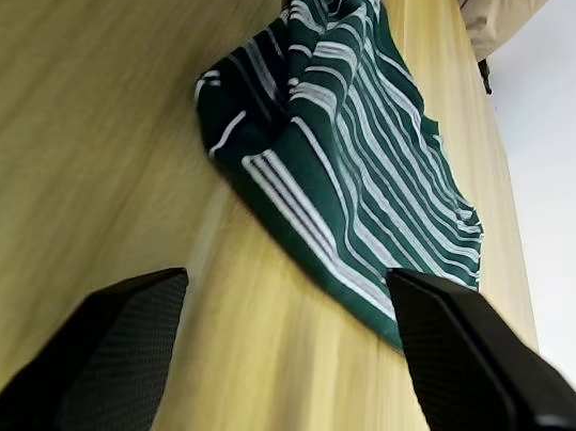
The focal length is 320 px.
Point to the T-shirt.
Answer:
[354, 173]

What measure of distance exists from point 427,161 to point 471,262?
0.116 m

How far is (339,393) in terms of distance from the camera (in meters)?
0.152

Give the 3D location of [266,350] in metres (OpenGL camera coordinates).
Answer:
(-0.009, -0.055, -0.128)

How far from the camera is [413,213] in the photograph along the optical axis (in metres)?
0.269

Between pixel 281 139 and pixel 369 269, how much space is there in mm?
95

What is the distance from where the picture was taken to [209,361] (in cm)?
10.9

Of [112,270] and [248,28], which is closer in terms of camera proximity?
[112,270]

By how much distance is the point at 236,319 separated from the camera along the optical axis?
0.399ft

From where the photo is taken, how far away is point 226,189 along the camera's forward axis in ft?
0.441

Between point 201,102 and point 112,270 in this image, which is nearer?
point 112,270

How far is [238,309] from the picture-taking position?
0.404ft

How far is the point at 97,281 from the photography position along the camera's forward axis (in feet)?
0.301

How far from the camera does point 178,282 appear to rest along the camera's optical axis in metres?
0.097

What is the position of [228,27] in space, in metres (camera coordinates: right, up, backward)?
(-0.028, 0.087, -0.159)

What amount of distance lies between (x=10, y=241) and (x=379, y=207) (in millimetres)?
198

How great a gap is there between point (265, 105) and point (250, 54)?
0.025 m

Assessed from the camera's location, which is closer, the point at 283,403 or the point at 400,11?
the point at 283,403
